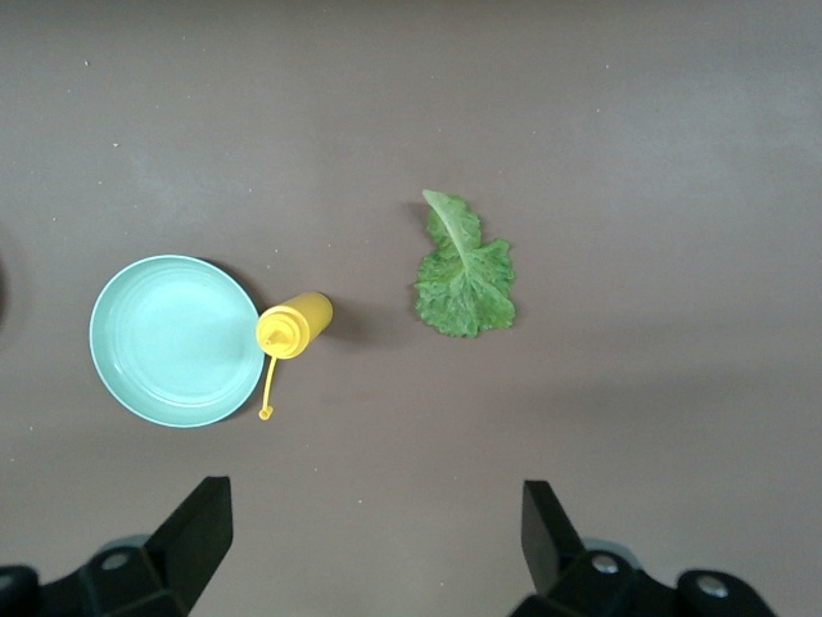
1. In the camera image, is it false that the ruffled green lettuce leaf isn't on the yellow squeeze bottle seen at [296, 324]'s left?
no
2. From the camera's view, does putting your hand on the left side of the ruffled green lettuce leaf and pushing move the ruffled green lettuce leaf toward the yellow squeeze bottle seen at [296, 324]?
no
